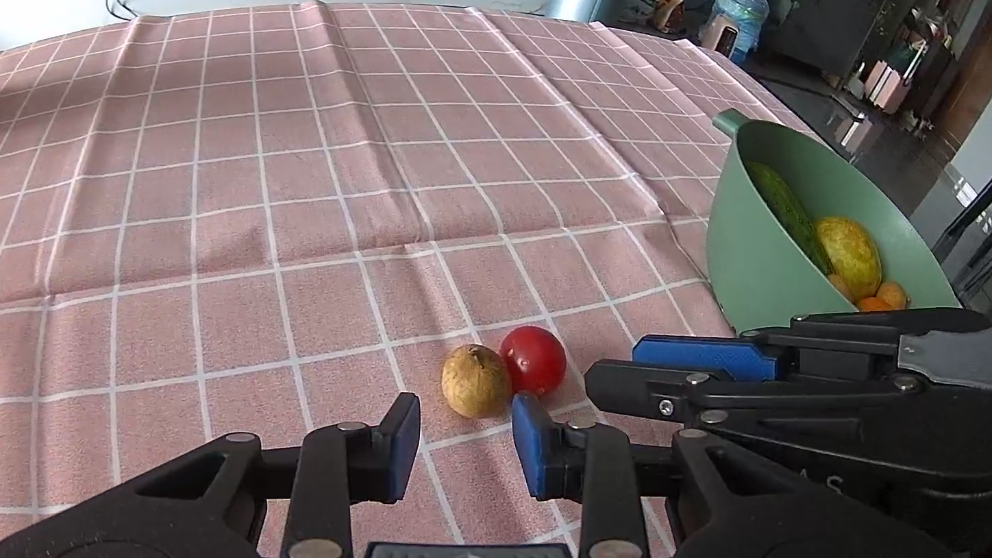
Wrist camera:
Of the bowl at pixel (x=739, y=236) and the red tomato at pixel (x=535, y=360), the one farther from the camera is the bowl.
In this image, the depth of the small brown fruit at pixel (x=475, y=380) is roughly 7.2 inches.
The width of the red tomato at pixel (x=535, y=360) is 1.0 inches.
The actual distance between the red tomato at pixel (x=535, y=360) and the bowl at pixel (x=739, y=236) is close to 4.9 inches.
